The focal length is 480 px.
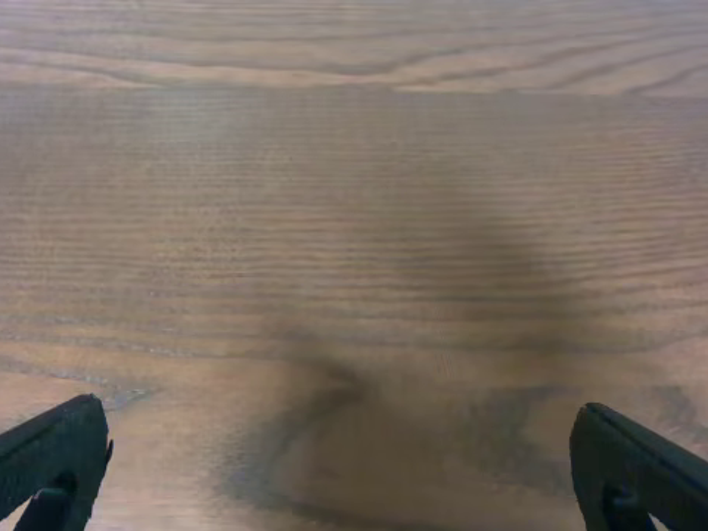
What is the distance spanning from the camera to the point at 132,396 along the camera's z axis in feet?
0.607

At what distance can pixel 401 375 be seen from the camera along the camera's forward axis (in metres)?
0.197

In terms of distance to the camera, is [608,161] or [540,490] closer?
[540,490]

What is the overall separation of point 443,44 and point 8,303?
0.938ft

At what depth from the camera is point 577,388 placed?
19.9 centimetres

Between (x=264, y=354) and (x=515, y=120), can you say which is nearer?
(x=264, y=354)

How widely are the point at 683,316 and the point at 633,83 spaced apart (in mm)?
163

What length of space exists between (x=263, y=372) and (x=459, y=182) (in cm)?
14.0

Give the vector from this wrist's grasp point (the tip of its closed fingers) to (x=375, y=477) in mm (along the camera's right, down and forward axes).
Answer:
(12, 44, 82)

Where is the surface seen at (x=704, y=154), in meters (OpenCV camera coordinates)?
(0.197, -0.063, 0.275)

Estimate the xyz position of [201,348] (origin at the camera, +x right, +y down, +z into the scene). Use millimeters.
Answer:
(-64, 35, 197)

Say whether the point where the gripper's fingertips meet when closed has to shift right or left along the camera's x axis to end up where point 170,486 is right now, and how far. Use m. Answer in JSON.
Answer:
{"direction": "left", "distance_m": 0.062}

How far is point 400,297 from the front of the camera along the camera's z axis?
0.709 feet

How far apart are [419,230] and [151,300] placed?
12.8 cm

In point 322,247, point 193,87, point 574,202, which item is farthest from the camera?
point 193,87

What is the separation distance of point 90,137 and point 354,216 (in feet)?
0.497

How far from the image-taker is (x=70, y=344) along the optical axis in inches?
7.64

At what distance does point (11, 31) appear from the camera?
0.295m

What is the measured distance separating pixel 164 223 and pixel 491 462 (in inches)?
7.03

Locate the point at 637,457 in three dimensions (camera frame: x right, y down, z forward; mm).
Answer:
(44, 30, 76)

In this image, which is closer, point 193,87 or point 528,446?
point 528,446

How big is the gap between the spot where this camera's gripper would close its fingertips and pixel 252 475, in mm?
95

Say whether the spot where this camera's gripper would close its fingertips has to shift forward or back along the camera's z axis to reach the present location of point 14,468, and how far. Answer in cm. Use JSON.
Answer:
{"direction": "back", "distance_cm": 2.7}

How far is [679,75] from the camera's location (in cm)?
31.0

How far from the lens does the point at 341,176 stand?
25.0 cm

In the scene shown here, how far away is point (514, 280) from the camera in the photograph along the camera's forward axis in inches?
8.82

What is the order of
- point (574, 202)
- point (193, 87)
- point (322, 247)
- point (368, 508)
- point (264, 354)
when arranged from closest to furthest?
point (368, 508)
point (264, 354)
point (322, 247)
point (574, 202)
point (193, 87)
